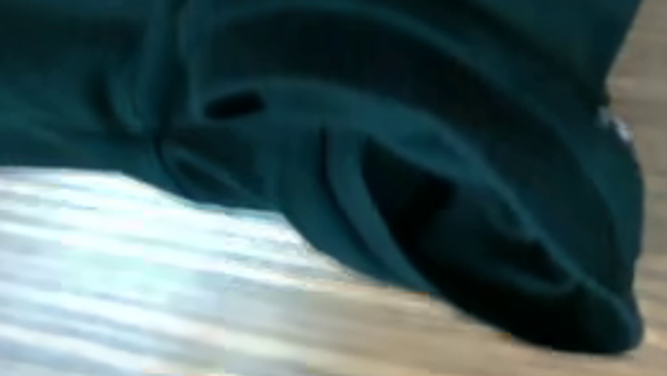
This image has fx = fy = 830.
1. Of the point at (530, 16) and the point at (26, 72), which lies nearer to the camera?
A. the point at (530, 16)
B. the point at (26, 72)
A
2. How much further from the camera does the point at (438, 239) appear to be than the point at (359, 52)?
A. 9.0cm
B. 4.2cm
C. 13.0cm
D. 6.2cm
B
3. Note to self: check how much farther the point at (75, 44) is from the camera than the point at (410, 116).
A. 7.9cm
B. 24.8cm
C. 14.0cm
A
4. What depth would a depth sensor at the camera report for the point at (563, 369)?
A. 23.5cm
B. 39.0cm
A
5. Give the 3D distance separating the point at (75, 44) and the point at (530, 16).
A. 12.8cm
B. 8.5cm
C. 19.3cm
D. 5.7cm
A
